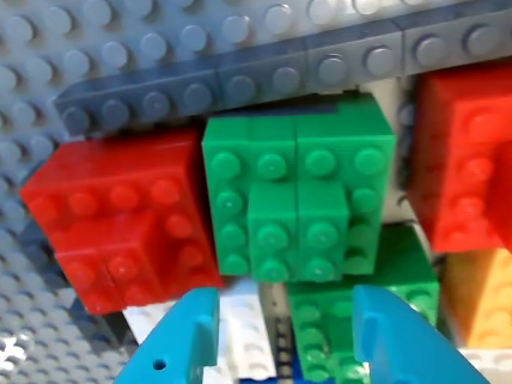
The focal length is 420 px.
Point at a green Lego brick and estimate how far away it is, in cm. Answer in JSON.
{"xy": [323, 205], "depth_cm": 6.3}
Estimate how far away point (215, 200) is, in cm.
7.2
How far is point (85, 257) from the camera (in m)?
0.066
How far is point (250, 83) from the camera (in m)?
0.068
